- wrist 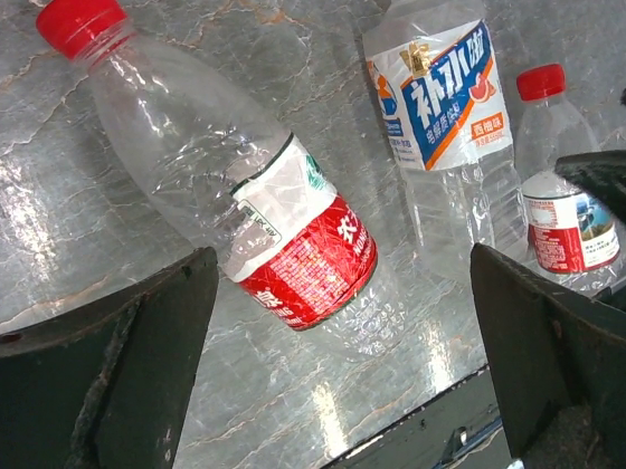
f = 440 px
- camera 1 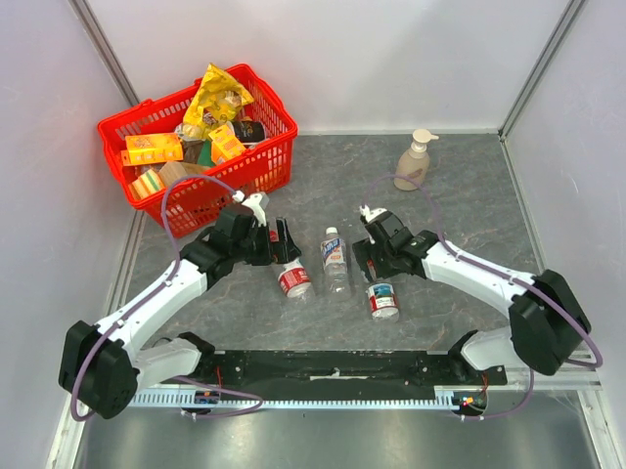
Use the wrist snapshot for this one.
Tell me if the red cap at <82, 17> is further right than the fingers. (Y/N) N
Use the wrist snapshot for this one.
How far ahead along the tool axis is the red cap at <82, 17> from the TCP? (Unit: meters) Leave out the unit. 0.082
